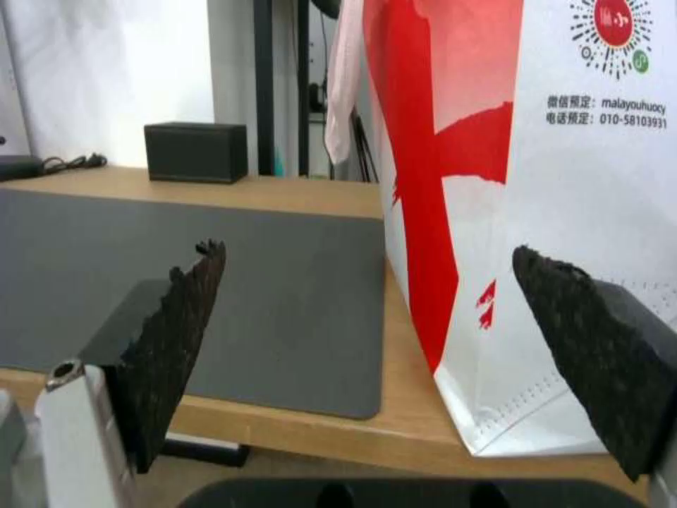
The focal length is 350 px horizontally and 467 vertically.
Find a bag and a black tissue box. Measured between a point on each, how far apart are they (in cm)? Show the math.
Bag: at (525, 128), depth ~ 18.8 cm
Black tissue box: at (184, 152), depth ~ 79.3 cm
Difference across the image ~ 47.7 cm
Depth difference = 79.3 - 18.8 = 60.5 cm
Total distance = sqrt(difference across the image**2 + depth difference**2) = sqrt(47.7**2 + 60.5**2) = 77.0 cm
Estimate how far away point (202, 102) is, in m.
0.898
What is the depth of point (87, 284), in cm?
39.2
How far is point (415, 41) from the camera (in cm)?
21.0
